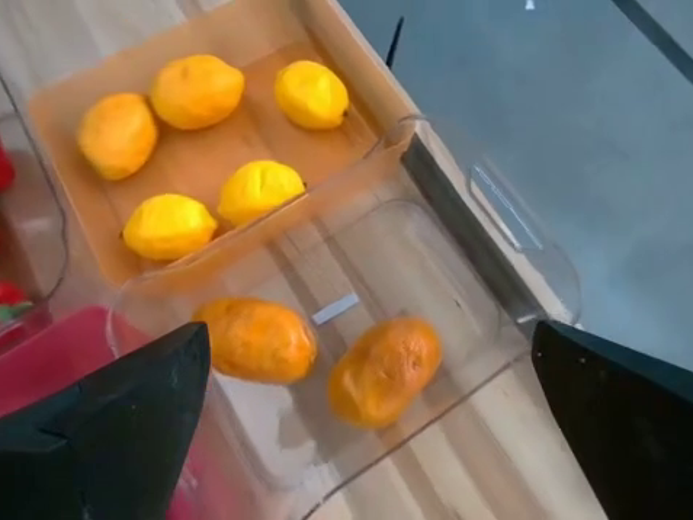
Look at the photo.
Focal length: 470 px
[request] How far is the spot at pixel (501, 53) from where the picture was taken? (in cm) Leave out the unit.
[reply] 151.2
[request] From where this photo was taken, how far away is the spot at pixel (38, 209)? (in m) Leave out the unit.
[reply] 0.400
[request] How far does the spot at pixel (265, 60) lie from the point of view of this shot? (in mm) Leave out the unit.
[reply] 450
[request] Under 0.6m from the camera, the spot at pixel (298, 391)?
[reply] Yes
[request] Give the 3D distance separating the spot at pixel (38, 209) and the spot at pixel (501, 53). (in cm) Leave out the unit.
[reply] 148.3
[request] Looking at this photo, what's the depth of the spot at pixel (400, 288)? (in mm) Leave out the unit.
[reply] 388
